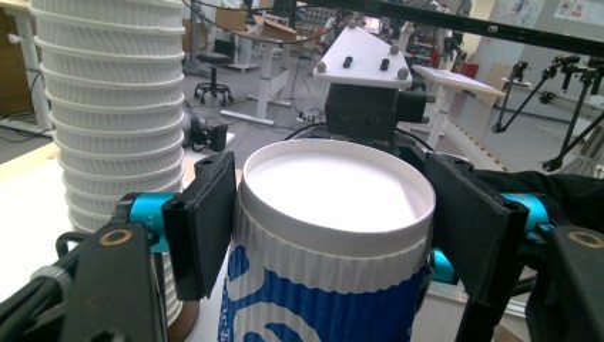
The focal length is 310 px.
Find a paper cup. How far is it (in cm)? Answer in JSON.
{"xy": [329, 245], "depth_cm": 7.3}
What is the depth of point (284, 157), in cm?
10.0
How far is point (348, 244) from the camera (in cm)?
7.3
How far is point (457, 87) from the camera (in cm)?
239.6
